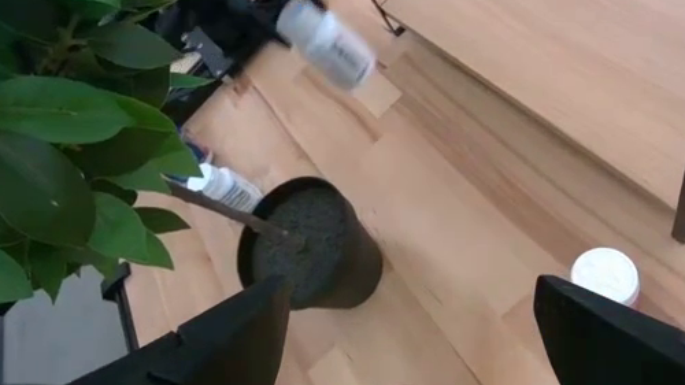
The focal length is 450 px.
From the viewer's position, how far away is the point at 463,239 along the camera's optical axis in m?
0.409

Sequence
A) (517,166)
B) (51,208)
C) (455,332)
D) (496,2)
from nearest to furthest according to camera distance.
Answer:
(51,208) → (455,332) → (517,166) → (496,2)

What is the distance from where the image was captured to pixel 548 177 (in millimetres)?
389

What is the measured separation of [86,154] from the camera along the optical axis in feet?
0.569

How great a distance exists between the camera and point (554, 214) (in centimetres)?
37.3

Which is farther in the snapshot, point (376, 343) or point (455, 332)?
point (376, 343)

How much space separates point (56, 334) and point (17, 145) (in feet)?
2.316

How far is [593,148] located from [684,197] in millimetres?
87

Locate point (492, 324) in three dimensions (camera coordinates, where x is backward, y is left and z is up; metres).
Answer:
(-0.363, -0.127, -0.111)

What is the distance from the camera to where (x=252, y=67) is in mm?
722

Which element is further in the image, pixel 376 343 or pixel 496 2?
pixel 496 2

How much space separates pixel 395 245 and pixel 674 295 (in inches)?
9.37

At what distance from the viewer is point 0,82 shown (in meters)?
0.154

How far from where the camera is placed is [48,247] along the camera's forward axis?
0.182 meters

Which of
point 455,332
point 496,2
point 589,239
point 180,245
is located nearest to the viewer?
point 589,239

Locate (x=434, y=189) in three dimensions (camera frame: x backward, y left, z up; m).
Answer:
(-0.448, -0.095, 0.002)

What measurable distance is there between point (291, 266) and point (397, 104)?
23.7 centimetres

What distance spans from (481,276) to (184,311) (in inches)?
15.13

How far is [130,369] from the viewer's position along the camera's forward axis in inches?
2.47

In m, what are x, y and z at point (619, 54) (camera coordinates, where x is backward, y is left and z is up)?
(-0.352, -0.228, 0.114)

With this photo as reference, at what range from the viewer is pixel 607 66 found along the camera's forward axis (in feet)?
1.160

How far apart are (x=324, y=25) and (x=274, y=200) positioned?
0.561 ft
